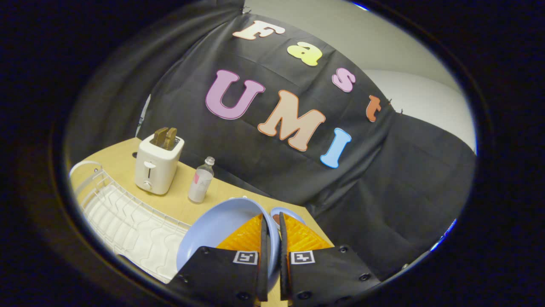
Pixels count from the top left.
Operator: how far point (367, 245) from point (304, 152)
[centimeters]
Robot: 96.4 centimeters
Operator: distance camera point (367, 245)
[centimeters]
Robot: 65.9 centimeters
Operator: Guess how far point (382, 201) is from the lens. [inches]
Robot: 31.2 inches
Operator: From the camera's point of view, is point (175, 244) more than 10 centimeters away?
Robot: yep
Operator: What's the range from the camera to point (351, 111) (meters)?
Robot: 0.906 meters
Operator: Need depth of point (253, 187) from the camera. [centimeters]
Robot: 90.4 centimeters
